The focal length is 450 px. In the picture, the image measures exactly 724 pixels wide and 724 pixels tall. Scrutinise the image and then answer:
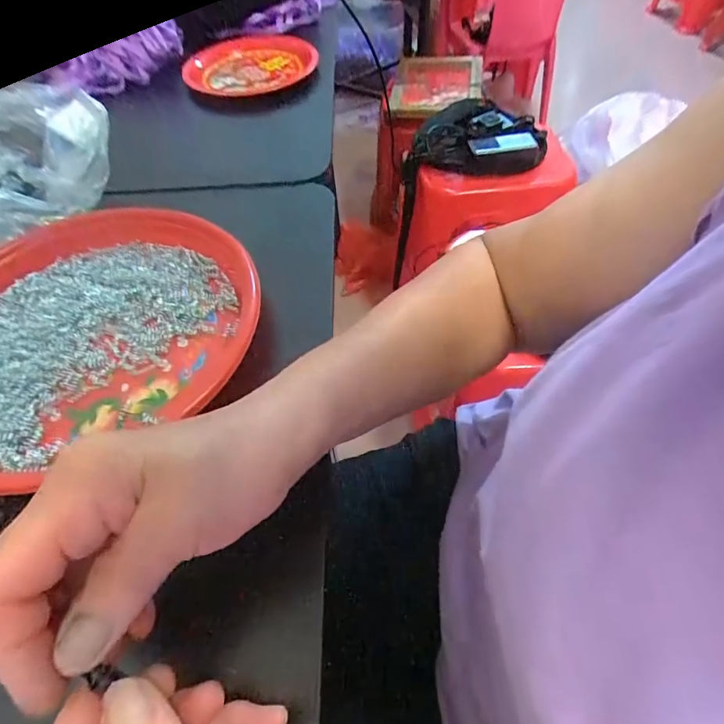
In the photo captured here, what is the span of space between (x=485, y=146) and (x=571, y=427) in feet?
2.774

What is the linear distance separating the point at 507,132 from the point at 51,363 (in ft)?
2.982

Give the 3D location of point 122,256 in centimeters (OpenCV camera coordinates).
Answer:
(-19.5, -8.6, 36.9)

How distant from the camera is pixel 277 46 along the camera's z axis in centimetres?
57.9

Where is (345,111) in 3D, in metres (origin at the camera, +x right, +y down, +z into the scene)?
(-0.067, -0.992, 1.793)

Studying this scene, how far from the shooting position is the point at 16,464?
0.865ft

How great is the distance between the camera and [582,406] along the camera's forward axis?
19.2 cm

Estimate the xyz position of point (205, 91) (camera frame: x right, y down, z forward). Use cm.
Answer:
(-18.3, -31.6, 53.0)

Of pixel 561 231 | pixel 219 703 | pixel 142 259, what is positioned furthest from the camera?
pixel 142 259

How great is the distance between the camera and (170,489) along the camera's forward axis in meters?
0.157

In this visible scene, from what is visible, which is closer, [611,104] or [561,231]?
[561,231]

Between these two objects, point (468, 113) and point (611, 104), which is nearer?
point (468, 113)

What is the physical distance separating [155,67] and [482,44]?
170.0 cm

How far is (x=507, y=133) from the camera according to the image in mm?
904

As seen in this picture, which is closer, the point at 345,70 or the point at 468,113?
the point at 468,113

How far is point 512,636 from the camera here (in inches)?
8.07

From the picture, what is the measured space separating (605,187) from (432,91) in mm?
1132

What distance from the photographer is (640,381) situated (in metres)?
0.172

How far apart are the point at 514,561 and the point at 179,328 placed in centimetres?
26.1

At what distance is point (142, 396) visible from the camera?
299 mm

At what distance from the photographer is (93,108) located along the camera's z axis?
1.291 feet

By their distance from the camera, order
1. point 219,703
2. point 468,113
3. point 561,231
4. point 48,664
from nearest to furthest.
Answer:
point 48,664
point 219,703
point 561,231
point 468,113

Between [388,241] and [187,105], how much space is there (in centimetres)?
65.9
